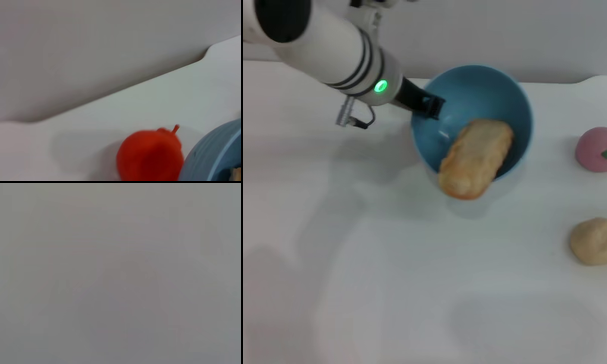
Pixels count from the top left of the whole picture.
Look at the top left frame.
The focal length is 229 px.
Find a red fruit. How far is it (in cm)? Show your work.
Location: (150, 157)
Edge pixels: (116, 161), (181, 152)
Size in the image = √((181 − 116)² + (161 − 152)²) = 66 px
Real size ≈ 8.0 cm
Distance from the camera = focal length × real size / size in the image = 229 × 8.0 / 66 = 27.8 cm
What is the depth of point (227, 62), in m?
0.436
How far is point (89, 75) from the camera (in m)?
0.348
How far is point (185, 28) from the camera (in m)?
0.370
